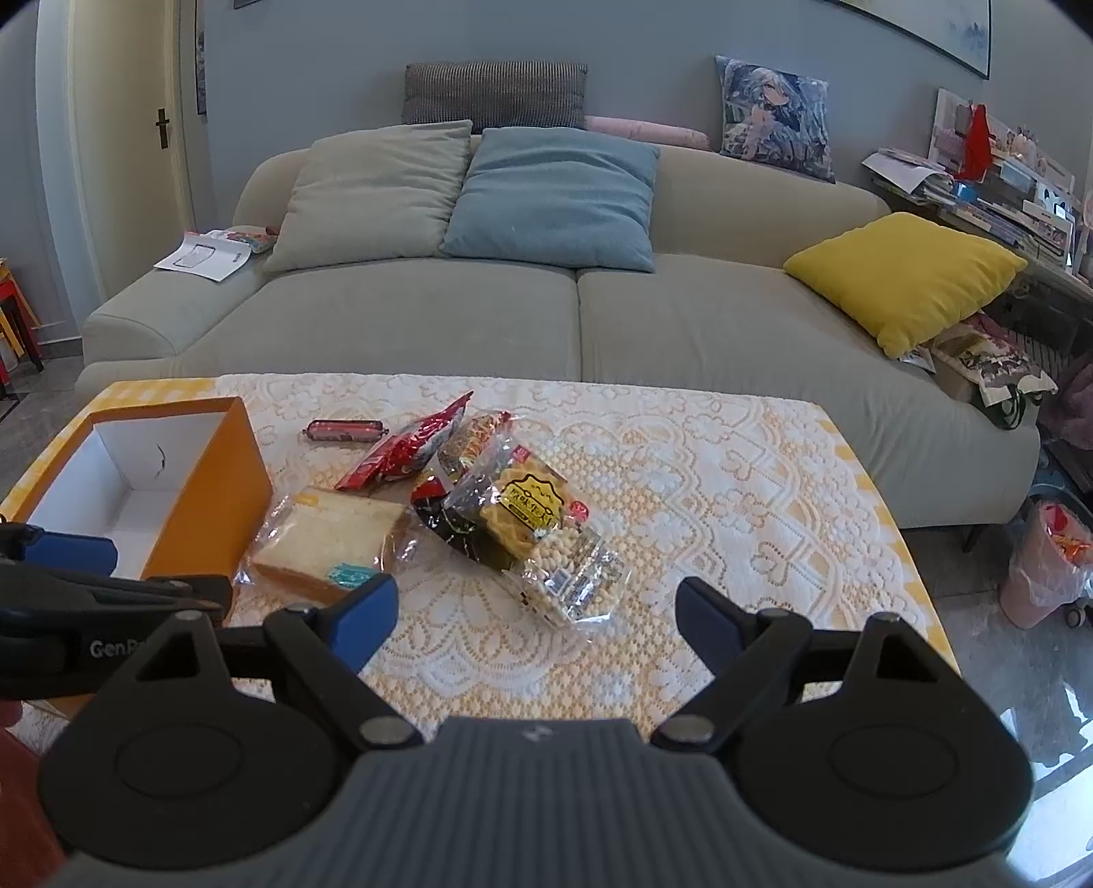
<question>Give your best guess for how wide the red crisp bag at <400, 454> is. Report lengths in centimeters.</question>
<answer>3.9</answer>
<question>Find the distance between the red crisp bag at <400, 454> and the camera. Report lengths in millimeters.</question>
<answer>438</answer>
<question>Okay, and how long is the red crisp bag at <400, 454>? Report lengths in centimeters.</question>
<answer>13.1</answer>
